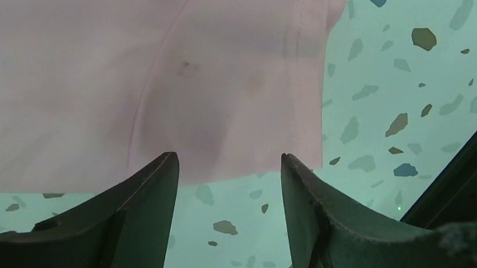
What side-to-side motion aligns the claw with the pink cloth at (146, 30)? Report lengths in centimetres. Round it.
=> Something like 5 centimetres left.
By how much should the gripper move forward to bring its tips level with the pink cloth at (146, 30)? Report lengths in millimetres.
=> That'd be 67 millimetres.
